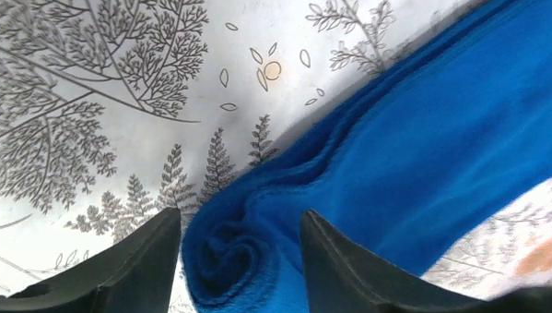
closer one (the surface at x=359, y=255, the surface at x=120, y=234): The surface at x=359, y=255
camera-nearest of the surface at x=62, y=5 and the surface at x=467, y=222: The surface at x=62, y=5
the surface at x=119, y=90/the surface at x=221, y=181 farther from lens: The surface at x=221, y=181
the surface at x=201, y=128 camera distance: 15.2 centimetres
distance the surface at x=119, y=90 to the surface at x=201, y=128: 3.4 centimetres
